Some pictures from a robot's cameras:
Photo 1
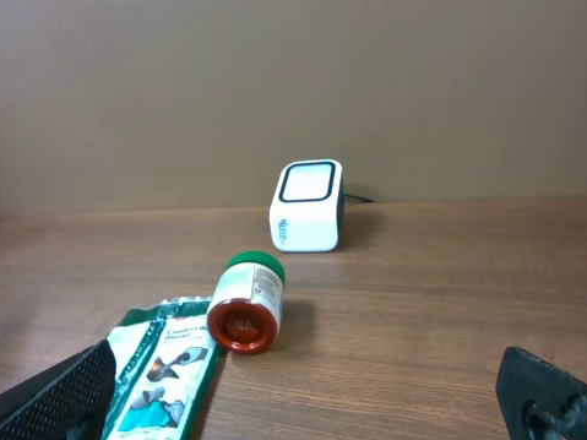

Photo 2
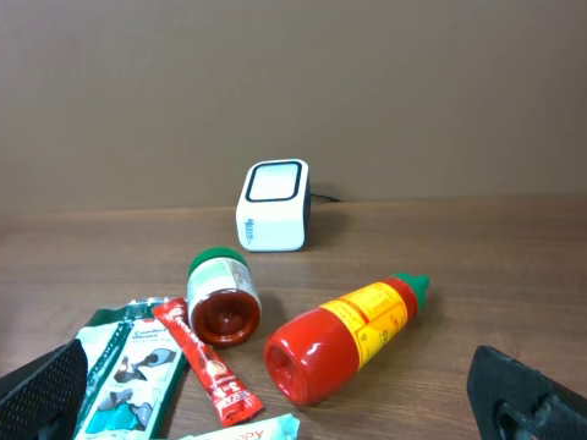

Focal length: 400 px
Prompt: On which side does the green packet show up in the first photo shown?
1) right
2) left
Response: 2)

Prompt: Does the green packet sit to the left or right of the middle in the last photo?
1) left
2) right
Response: 1)

